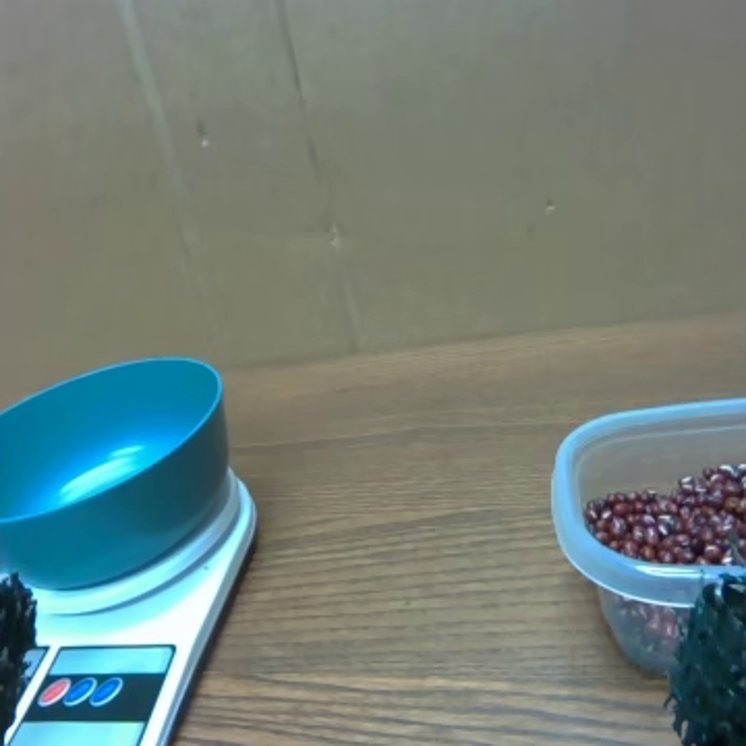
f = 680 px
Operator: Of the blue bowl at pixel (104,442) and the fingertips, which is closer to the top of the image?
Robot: the blue bowl at pixel (104,442)
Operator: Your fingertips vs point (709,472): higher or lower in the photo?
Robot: lower
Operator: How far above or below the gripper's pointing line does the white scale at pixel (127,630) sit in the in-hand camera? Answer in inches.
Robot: 7.5 in down
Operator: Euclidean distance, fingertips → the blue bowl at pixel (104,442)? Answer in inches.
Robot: 15.8 in
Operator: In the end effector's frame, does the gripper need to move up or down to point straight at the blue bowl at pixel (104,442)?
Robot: down
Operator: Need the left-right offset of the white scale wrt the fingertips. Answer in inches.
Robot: 4.8 in left
